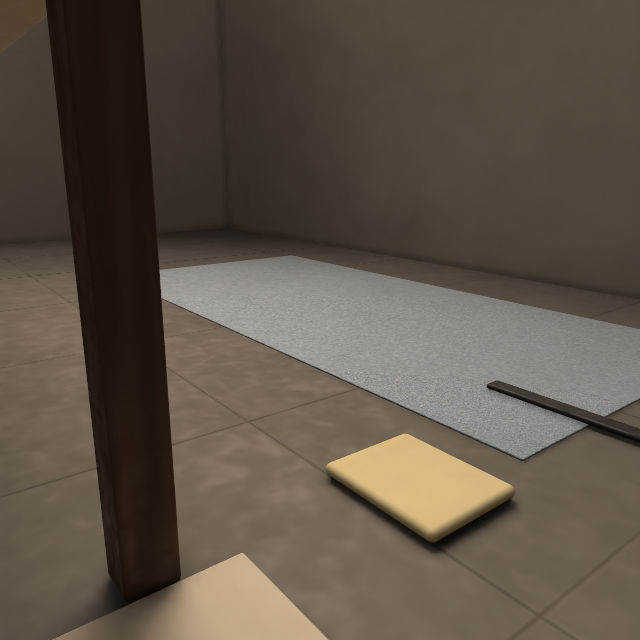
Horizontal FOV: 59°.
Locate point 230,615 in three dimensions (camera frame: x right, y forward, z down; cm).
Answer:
(-9.3, 59.4, 30.8)

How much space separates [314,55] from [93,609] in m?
3.22

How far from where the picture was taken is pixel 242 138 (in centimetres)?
400.4

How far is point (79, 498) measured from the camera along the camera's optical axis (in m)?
0.81

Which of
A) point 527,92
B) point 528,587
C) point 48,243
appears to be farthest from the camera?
point 48,243

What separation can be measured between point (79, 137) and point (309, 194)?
3.07 m

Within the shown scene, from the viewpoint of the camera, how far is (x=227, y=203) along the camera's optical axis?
169.93 inches

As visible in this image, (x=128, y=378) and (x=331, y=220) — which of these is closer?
(x=128, y=378)

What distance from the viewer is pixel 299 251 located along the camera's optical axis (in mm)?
3175

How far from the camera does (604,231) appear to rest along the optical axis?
211.8cm

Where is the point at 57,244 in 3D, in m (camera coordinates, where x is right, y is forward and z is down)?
(-1.574, 3.415, -0.453)

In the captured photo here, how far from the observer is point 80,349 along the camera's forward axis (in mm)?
1474

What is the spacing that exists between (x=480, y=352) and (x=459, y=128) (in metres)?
1.47

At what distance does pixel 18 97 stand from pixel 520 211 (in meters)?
2.91

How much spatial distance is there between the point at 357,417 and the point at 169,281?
1.45 m

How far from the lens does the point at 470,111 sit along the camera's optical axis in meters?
2.50

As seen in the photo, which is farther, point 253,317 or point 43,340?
point 253,317

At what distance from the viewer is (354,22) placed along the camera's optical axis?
9.730 feet

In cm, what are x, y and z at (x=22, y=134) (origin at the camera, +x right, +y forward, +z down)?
(-177.3, 339.3, -110.5)

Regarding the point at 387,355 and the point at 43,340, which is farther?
the point at 43,340

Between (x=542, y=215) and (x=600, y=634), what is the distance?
1.97m

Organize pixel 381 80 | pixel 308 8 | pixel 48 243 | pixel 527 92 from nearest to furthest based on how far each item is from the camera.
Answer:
pixel 527 92 < pixel 381 80 < pixel 308 8 < pixel 48 243

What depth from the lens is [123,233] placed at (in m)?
0.53
